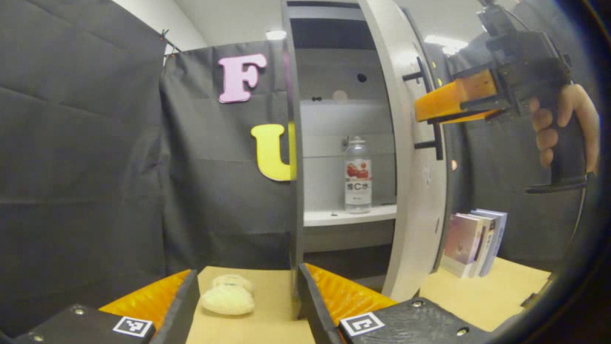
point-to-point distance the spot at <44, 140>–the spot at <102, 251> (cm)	53
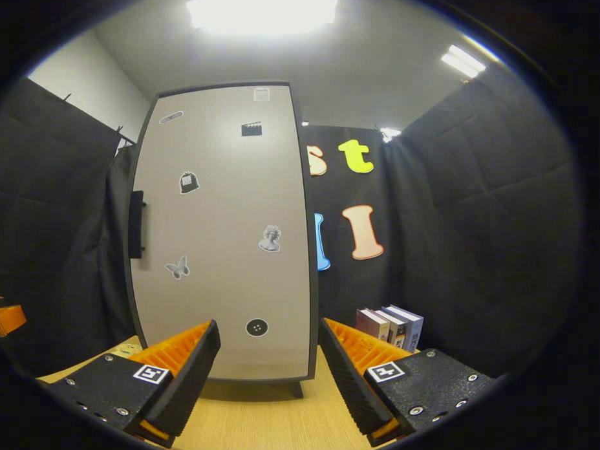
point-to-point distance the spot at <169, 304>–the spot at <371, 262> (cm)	91
